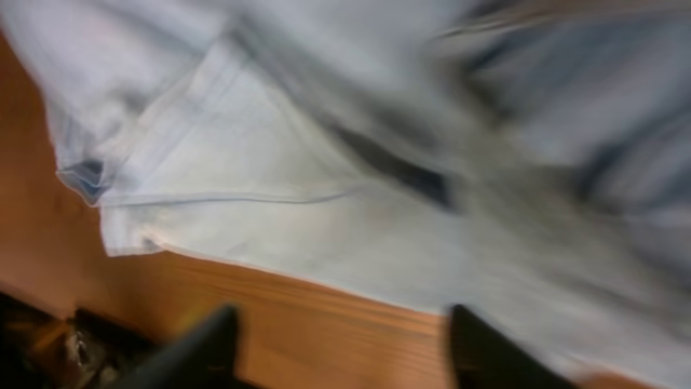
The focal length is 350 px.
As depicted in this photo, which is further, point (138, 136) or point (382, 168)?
point (138, 136)

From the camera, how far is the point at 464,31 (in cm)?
13.1

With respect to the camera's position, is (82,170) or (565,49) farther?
(82,170)

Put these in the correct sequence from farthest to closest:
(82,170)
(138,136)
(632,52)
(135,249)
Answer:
(135,249) > (82,170) > (138,136) > (632,52)

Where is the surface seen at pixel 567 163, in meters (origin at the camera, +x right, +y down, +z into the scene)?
(0.092, -0.012, 0.142)

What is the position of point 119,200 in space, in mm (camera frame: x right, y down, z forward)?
(-152, 5, 237)

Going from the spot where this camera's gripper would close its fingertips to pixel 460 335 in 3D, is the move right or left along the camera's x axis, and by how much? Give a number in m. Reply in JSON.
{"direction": "right", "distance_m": 0.030}

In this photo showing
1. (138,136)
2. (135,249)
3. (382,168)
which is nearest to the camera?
(382,168)

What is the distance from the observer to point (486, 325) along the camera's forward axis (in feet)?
0.250

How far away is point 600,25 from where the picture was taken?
0.115 metres

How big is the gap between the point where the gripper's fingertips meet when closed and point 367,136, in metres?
0.090

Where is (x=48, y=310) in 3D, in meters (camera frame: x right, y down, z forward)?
(-0.446, 0.178, 0.526)

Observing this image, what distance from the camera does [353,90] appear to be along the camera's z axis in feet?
0.522

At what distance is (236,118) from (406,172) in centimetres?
8.4

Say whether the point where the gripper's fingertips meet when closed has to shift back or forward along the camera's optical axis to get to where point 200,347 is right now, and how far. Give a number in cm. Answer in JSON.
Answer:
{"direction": "back", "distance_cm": 2.3}

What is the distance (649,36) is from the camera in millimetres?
112

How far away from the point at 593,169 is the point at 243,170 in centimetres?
15.9

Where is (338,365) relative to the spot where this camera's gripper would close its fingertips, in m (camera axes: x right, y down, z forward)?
(-0.003, 0.109, 0.197)

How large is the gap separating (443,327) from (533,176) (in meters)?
0.118

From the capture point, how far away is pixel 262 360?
33.9 centimetres

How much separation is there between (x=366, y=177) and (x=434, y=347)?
0.136 m

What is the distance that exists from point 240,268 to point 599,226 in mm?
230

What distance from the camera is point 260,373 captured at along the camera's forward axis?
0.356m

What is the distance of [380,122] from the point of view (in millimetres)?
161

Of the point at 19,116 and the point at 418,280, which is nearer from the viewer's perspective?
the point at 418,280

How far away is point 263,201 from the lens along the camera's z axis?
208mm

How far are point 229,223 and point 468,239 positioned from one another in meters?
0.149
